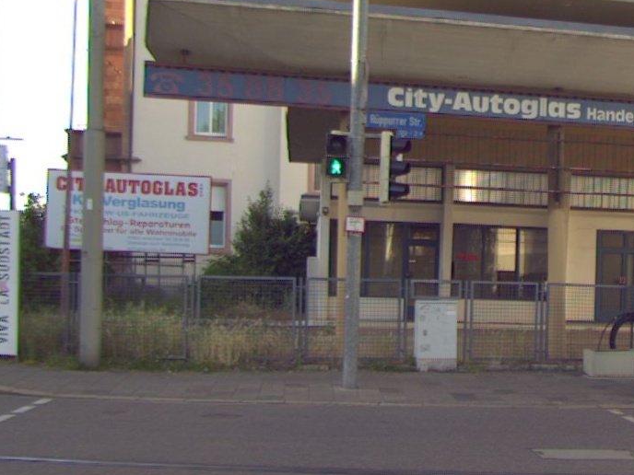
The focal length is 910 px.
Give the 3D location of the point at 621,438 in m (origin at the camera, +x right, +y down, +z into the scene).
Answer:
(2.63, 1.68, 7.50)

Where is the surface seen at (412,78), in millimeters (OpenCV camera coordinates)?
(1494, -2352, 14054)

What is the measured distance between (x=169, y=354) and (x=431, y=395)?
468 cm

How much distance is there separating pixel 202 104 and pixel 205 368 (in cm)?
2248

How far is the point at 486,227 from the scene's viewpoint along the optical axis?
1093 inches

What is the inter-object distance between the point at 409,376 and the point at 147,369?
3.36 m

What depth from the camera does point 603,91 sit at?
46.4ft

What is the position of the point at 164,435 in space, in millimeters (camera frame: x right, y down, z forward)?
(-1189, 1539, 7584)

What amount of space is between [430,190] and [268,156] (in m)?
9.49

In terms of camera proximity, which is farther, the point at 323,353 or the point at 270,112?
the point at 270,112

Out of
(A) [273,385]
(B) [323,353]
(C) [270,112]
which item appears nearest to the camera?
(A) [273,385]

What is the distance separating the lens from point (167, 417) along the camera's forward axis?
28.1 ft

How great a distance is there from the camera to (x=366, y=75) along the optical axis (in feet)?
46.1

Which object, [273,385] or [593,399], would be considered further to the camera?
[273,385]

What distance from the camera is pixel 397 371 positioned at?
1190cm

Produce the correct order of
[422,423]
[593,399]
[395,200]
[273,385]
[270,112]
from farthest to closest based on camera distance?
[270,112]
[395,200]
[273,385]
[593,399]
[422,423]

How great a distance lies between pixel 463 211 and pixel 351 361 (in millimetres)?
14194

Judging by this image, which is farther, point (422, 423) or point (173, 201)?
point (173, 201)

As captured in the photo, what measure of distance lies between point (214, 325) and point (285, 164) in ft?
63.8

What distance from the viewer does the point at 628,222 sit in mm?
25389

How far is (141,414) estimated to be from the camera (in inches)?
341

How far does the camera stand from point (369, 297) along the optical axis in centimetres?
2517

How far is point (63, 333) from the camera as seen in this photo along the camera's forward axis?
548 inches
